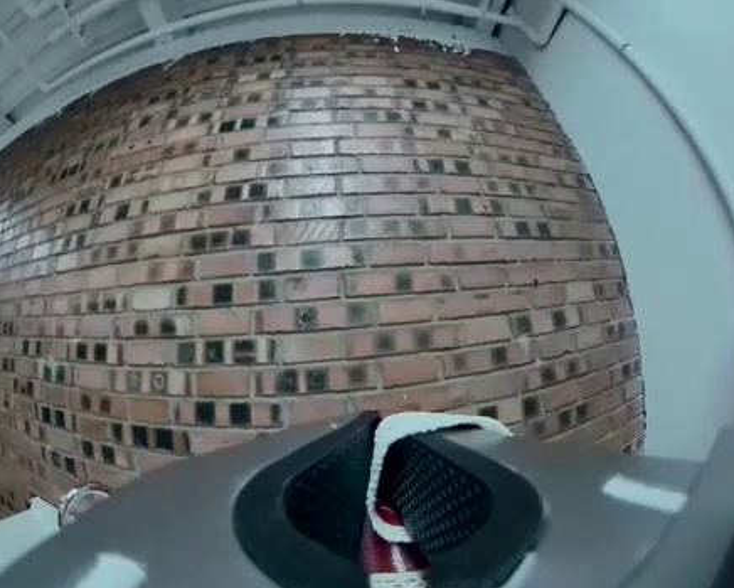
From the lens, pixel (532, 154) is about 65.4 cm away.
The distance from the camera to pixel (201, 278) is 48.9 cm.
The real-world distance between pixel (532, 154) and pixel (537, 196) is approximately 17.2 cm.
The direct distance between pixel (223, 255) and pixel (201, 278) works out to 6.9 cm.
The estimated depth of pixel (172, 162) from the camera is 55.1 cm.
